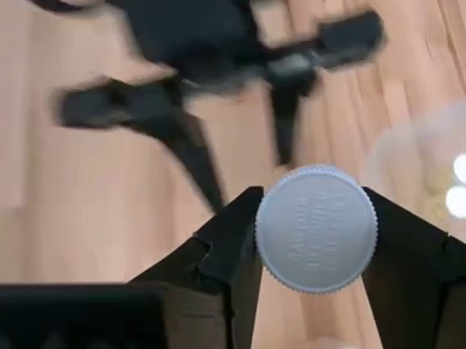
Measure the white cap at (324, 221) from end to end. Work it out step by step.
Actual size ≈ 2.5 cm
Opposite edges: (272, 274), (359, 188)
Size in the image = √((359 − 272)² + (274 − 188)²) = 122 px
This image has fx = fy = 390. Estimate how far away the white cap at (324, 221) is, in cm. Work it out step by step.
Distance from the camera = focal length × actual size ÷ size in the image = 390 × 2.5 ÷ 122 = 8.0 cm
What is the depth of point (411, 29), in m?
0.447
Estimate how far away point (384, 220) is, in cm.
8.4
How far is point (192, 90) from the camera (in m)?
0.217
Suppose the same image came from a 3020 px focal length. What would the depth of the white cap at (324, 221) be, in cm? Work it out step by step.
Distance from the camera = focal length × actual size ÷ size in the image = 3020 × 2.5 ÷ 122 = 61.9 cm
